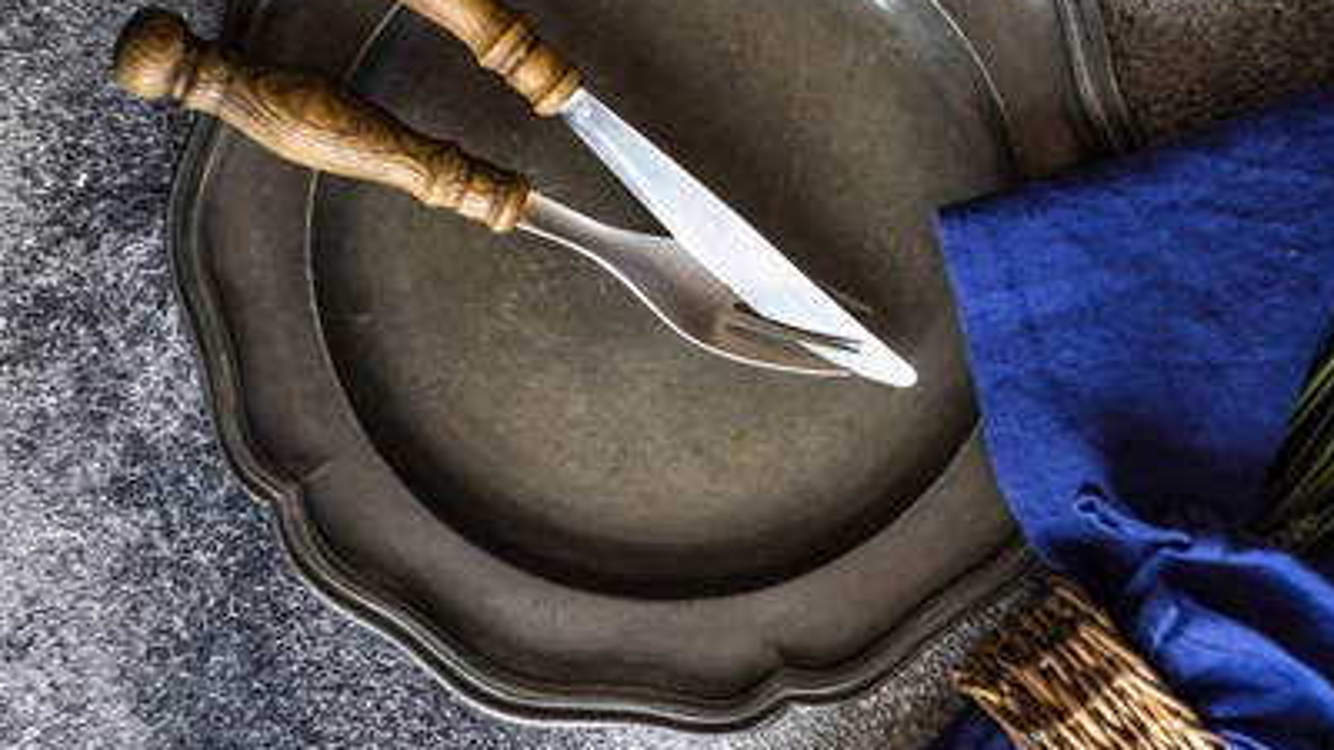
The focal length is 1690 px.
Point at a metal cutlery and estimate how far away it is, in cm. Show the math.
Location: (451, 185)
Edge pixels: (118, 38), (845, 365)
Size in the image = √((845 − 118)² + (365 − 38)²) = 797 px
Physical size ≈ 19.6 cm
Distance from the camera = focal length × physical size ÷ size in the image = 1690 × 19.6 ÷ 797 = 41.6 cm
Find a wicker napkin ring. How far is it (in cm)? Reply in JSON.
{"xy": [1088, 715], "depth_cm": 42.4}
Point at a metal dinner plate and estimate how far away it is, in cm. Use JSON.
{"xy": [538, 358], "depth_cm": 46.1}
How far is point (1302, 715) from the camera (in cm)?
42.5
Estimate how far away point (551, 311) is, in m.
0.46
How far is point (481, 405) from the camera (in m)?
0.46
